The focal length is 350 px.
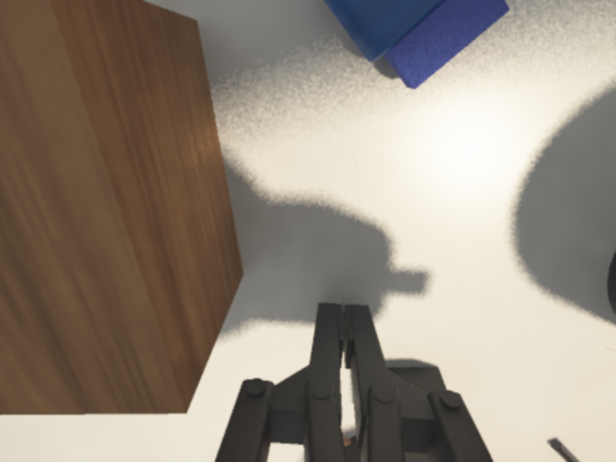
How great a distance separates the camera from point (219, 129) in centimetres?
9.5

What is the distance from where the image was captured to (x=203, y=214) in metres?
0.08

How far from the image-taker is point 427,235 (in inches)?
4.14

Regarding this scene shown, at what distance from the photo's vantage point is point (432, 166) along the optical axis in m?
0.10

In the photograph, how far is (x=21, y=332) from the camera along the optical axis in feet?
0.20

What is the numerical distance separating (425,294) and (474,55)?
70 mm

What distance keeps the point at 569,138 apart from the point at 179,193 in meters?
0.10

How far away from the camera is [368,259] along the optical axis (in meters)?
0.11

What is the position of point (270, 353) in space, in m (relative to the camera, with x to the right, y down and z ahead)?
(-0.014, 0.045, 0.129)

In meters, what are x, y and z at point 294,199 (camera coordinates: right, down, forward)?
(-0.004, -0.009, 0.103)

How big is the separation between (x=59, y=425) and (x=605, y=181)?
0.22m

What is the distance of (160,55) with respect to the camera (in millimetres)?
65

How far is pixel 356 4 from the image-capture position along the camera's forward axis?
6.8cm

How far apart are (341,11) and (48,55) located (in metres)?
0.05
